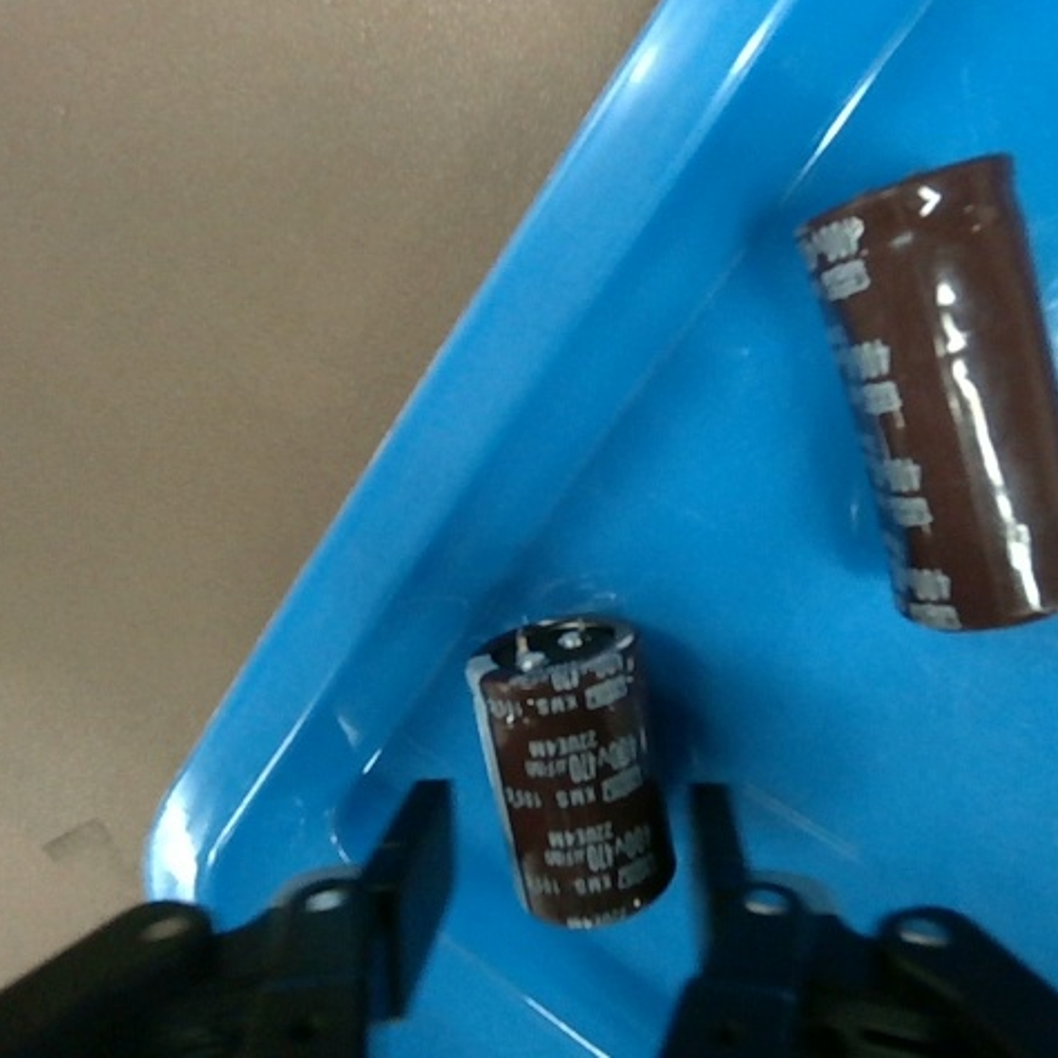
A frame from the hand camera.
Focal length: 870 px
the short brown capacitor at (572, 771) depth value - 0.13 m
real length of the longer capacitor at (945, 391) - 0.06 m
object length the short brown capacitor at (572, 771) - 0.05 m
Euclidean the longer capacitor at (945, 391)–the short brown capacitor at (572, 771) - 0.08 m
